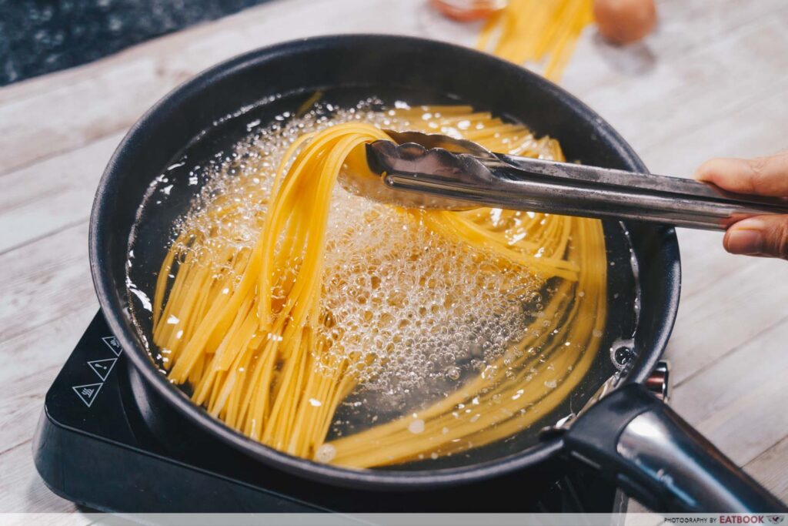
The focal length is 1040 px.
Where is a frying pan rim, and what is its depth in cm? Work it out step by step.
Pixel: (255, 446)
Edges: (89, 237), (666, 341)
Apparent size = √((666 − 89)² + (341 − 237)²) = 586 px
Real size ≈ 26.6 cm
Depth = focal length × real size ÷ apparent size = 1040 × 26.6 ÷ 586 = 47.2 cm
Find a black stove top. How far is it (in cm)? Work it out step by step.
Pixel: (223, 478)
Edges: (38, 430), (620, 511)
Apparent size = √((620 − 38)² + (511 − 430)²) = 588 px
Real size ≈ 27.4 cm
Depth = focal length × real size ÷ apparent size = 1040 × 27.4 ÷ 588 = 48.5 cm
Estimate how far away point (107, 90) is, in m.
0.700
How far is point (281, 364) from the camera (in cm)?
51.6
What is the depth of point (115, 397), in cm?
49.8
